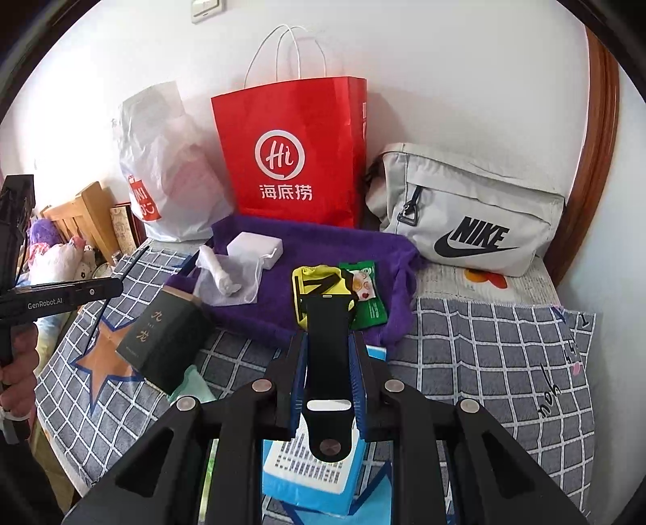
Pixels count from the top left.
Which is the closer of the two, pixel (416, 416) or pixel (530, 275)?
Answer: The nearer one is pixel (416, 416).
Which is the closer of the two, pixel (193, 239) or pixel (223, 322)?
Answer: The nearer one is pixel (223, 322).
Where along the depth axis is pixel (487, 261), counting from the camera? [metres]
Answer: Maybe 0.343 m.
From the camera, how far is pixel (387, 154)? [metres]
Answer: 0.340 m or so.
